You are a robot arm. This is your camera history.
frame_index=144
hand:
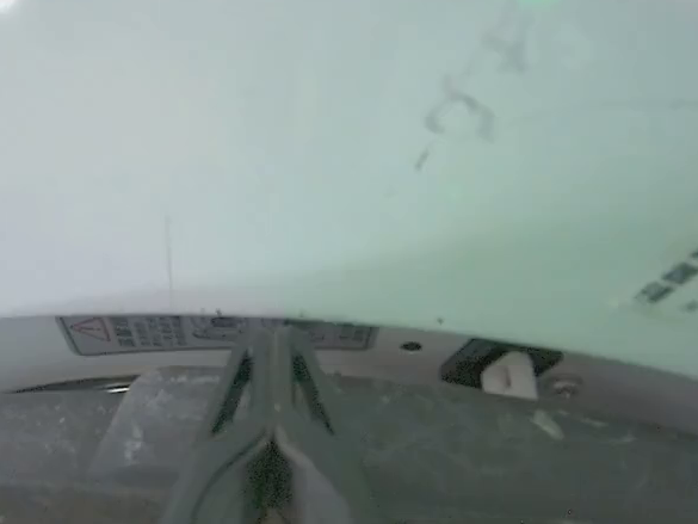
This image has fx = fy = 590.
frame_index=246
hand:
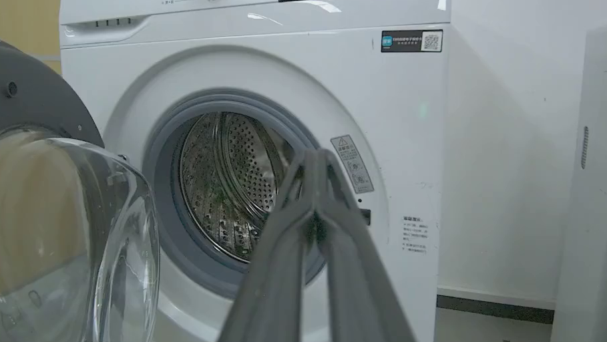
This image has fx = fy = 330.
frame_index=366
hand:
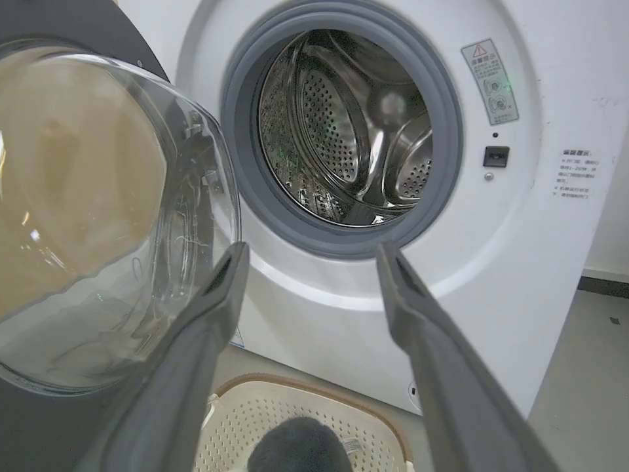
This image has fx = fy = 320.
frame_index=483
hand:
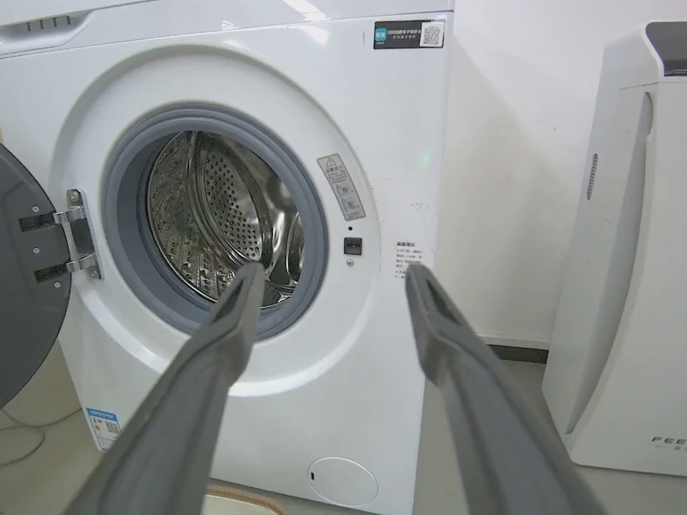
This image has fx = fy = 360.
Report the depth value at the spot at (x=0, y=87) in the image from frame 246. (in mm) Approximately 275 mm
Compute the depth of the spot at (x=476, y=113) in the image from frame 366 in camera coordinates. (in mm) Approximately 325 mm
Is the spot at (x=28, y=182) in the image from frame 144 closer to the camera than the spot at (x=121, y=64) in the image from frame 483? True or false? True
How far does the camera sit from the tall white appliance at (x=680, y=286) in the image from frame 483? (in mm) Approximately 512 mm
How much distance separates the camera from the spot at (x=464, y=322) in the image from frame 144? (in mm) Approximately 108 mm
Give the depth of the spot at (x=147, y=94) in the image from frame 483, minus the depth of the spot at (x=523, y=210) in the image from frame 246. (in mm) -398 mm
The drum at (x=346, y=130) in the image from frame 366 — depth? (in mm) Approximately 785 mm
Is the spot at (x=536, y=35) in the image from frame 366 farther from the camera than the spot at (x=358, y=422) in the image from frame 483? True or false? False
